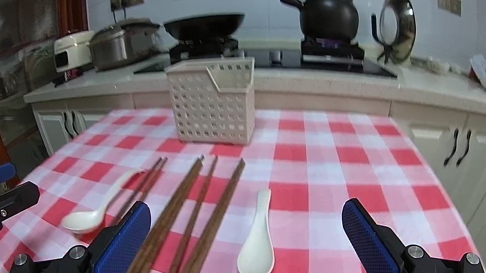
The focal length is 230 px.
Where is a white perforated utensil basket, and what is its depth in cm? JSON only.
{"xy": [210, 92], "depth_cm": 38.9}
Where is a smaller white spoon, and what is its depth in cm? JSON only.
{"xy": [256, 256], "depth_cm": 21.2}
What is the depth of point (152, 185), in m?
0.332
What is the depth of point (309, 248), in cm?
22.6
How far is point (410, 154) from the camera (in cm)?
36.8
